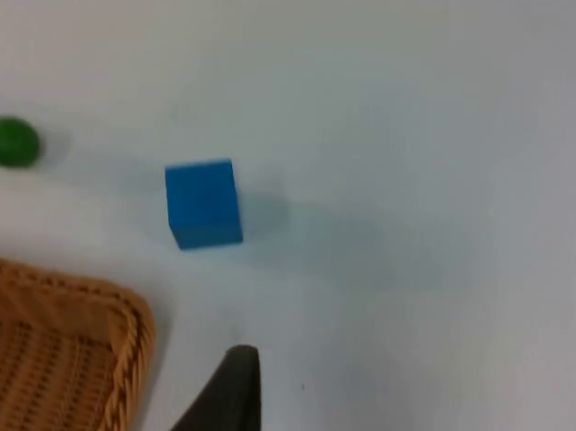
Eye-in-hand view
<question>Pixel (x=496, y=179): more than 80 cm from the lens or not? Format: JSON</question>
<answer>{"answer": false}</answer>
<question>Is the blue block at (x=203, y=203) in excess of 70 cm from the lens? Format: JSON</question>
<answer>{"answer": false}</answer>
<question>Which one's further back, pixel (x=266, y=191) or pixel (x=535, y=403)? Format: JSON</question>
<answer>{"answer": "pixel (x=266, y=191)"}</answer>
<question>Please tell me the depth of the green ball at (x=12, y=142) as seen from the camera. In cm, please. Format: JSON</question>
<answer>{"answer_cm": 43.4}</answer>
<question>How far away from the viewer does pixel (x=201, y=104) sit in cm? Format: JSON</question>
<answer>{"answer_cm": 49.5}</answer>
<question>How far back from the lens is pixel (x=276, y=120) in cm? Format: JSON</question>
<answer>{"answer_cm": 48.8}</answer>
